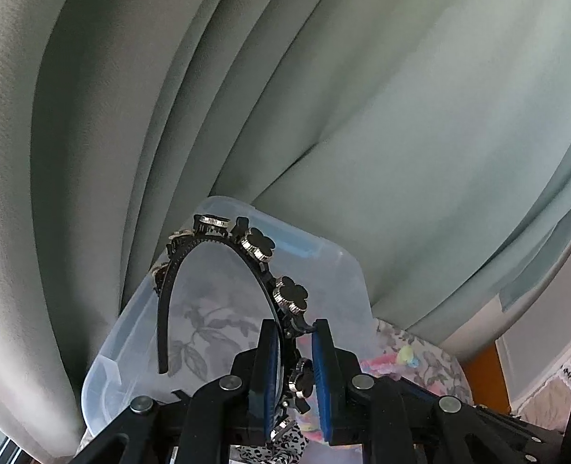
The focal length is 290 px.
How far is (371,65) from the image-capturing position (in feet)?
1.02

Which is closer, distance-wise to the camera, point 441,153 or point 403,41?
point 403,41

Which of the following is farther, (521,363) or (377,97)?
(521,363)

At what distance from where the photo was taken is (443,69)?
26.1 centimetres

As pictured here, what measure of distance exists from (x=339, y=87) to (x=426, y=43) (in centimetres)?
12.8

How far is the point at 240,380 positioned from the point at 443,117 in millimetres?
360

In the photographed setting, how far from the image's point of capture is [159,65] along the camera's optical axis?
124mm

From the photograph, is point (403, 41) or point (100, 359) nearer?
point (100, 359)

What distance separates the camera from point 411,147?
0.33 metres

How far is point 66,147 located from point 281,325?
14.5 centimetres

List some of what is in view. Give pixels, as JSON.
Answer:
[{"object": "headband", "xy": [255, 266]}]

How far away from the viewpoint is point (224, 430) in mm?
59

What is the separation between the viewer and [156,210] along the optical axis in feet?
0.99

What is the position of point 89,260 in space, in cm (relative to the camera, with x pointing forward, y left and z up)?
(16.9, 13.9, -1.7)

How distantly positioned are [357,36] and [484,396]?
0.70 meters

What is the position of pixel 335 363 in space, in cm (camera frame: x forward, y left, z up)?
(8.9, -1.7, -4.4)

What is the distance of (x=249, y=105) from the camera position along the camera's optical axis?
13.54 inches

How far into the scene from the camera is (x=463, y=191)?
0.38m
